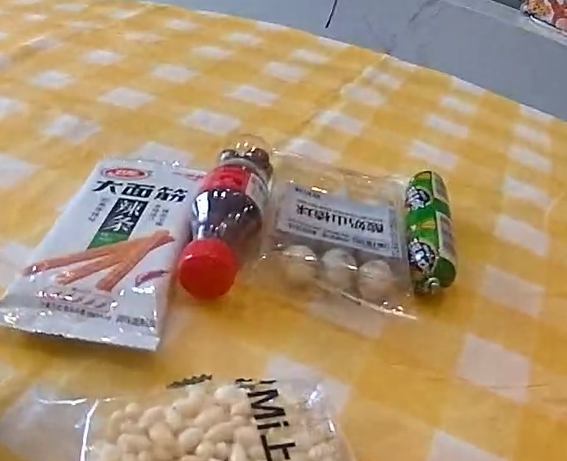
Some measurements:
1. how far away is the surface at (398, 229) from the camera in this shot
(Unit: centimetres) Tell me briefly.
In camera coordinates, the surface at (398, 229) has a depth of 25.9 centimetres.
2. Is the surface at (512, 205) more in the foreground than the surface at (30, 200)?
No
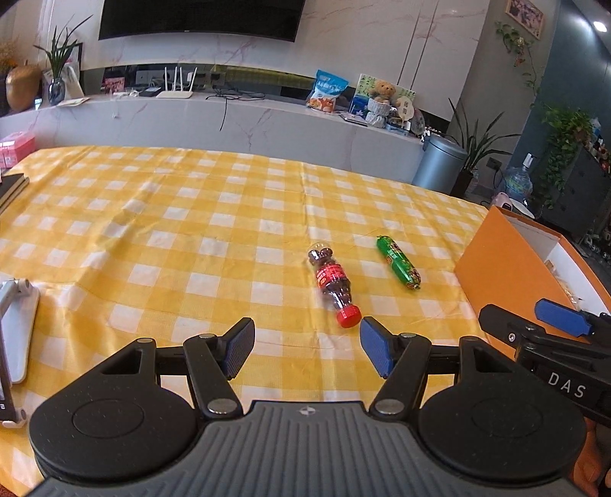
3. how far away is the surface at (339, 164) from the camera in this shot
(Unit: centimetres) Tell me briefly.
In camera coordinates, the surface at (339, 164) has a depth of 153.5 centimetres.
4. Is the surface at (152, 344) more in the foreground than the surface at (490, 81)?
Yes
